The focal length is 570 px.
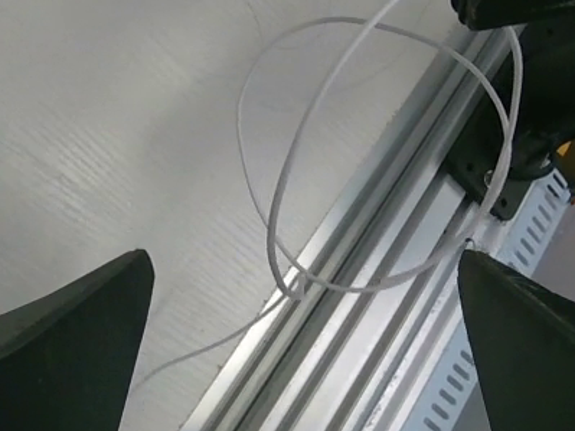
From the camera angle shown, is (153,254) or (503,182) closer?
(153,254)

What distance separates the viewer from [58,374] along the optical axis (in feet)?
0.319

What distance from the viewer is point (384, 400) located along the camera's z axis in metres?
0.368

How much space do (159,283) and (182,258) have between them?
0.059 ft

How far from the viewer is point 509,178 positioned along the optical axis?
408 millimetres

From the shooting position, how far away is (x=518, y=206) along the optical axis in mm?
412

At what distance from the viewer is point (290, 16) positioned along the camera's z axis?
346 mm

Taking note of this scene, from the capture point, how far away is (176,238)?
313mm

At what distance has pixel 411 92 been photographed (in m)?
0.387

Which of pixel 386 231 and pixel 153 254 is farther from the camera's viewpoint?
pixel 386 231

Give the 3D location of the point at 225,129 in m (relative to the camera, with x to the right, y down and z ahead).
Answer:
(-0.038, -0.050, 0.326)

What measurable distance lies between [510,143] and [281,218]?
0.604ft

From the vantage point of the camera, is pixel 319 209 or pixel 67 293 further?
pixel 319 209

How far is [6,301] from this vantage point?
10.94 inches

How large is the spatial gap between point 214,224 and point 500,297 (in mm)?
224

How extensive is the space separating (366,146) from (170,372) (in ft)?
0.603

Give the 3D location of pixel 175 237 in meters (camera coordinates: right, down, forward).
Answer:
(-0.064, 0.012, 0.313)

